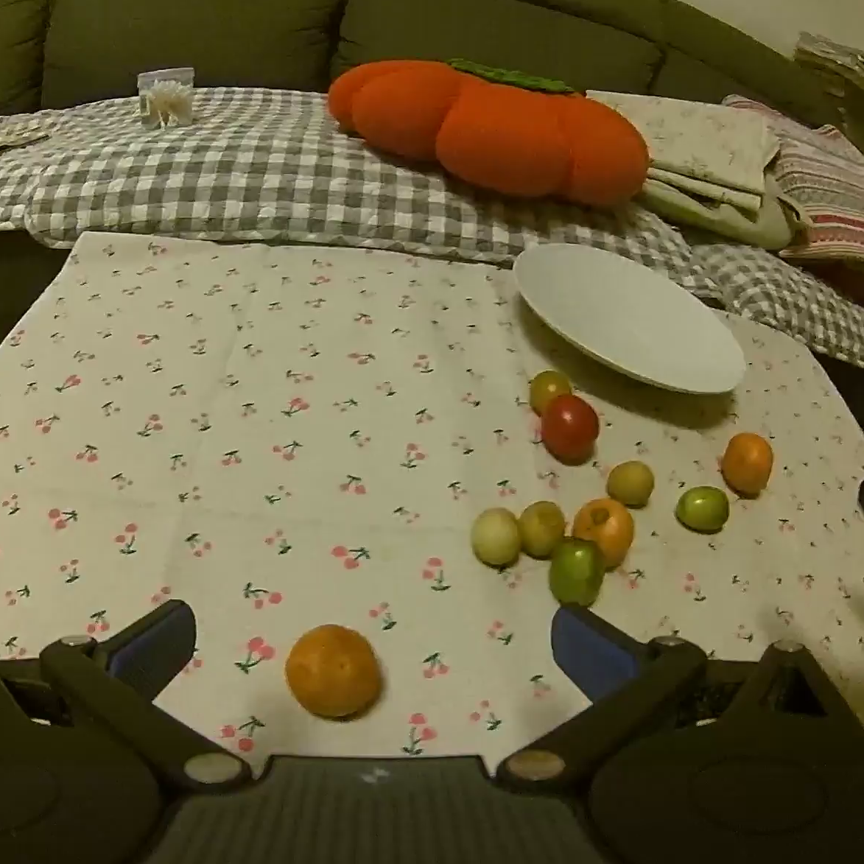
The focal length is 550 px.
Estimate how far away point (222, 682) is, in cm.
21.2
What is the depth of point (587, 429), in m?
0.310
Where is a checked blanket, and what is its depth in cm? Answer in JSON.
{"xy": [234, 167], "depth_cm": 44.4}
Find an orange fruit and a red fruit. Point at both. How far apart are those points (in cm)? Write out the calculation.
Orange fruit: at (334, 680), depth ≈ 19.7 cm
Red fruit: at (569, 426), depth ≈ 31.1 cm
Offset across the image ≈ 16.9 cm
Depth offset = 31.1 − 19.7 = 11.4 cm
Total distance = √(offset across the image² + depth offset²) = √(16.9² + 11.4²) = 20.4 cm
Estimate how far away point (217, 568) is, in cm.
24.8
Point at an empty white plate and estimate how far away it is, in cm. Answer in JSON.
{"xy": [632, 318], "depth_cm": 44.8}
